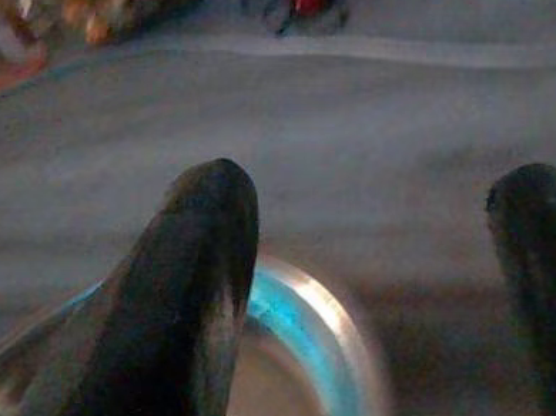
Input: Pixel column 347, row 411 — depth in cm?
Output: 15.3 cm
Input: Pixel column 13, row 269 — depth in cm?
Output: 26.3 cm
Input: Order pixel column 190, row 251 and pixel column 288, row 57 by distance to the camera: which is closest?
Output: Pixel column 190, row 251
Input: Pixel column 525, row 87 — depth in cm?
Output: 23.4 cm
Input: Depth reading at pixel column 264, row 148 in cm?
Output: 26.7 cm
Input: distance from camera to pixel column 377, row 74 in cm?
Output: 28.3 cm
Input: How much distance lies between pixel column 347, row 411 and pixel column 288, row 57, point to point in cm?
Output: 22.5 cm
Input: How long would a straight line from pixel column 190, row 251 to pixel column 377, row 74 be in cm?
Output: 23.0 cm
